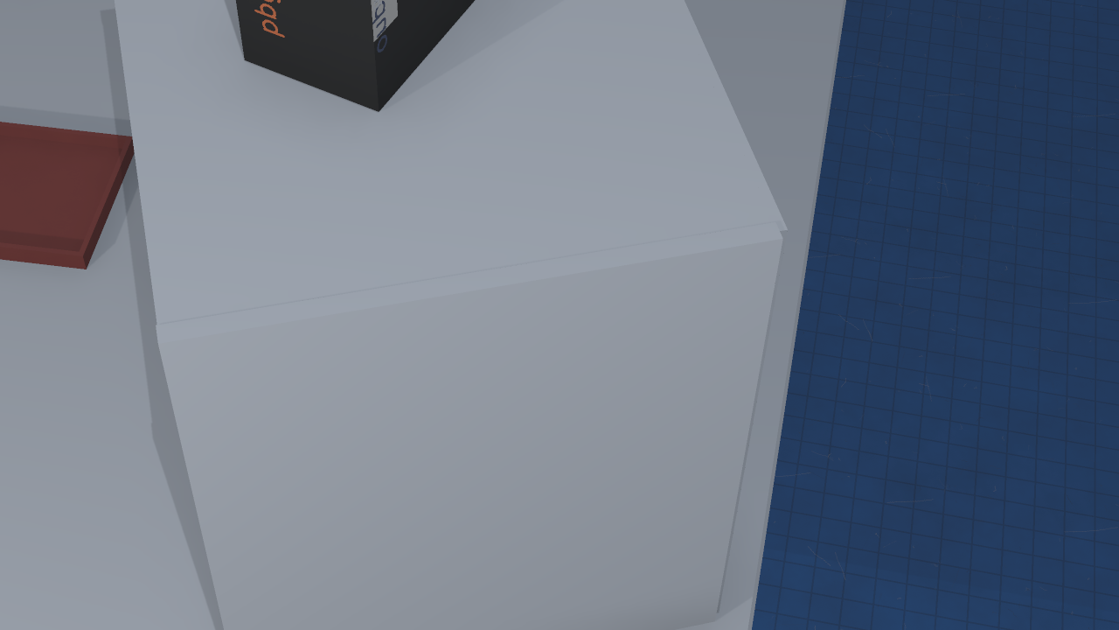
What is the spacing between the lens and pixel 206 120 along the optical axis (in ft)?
2.355

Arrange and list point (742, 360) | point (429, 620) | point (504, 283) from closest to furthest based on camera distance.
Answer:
1. point (504, 283)
2. point (742, 360)
3. point (429, 620)

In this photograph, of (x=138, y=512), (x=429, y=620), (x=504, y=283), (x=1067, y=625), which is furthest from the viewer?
(x=1067, y=625)

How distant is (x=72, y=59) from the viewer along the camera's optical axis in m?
1.161

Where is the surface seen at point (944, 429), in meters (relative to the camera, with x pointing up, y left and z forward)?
(-0.117, -0.395, 1.815)

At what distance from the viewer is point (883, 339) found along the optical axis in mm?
1890

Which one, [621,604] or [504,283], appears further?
[621,604]

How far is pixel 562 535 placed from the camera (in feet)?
2.637

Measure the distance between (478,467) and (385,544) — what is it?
0.061m

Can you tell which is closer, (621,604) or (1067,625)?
(621,604)

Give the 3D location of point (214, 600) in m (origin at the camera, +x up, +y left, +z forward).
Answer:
(-0.145, 0.175, 0.900)

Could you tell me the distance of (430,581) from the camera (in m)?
0.805

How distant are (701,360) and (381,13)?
0.190m

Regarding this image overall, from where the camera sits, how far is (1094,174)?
6.764 ft

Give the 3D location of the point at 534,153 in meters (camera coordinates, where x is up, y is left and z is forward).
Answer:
(0.065, 0.010, 0.710)

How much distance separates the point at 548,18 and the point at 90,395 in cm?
37.8

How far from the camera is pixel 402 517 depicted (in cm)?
76.2

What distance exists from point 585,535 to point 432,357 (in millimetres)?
162

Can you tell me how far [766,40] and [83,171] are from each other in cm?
45.4

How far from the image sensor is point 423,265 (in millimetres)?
670

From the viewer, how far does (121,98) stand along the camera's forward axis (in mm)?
1139

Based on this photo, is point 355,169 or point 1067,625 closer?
point 355,169

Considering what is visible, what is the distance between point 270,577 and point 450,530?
8.1 centimetres
